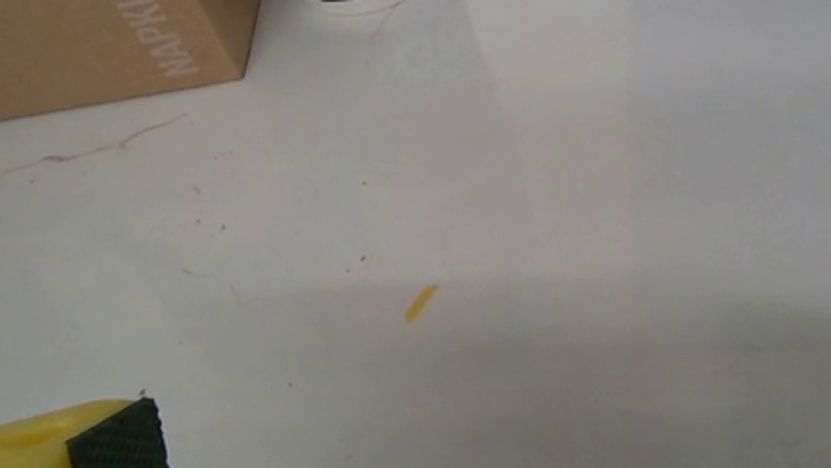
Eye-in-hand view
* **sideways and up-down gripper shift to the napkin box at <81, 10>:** 5.4 inches to the left, 0.6 inches up.
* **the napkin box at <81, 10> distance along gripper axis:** 6.3 inches.
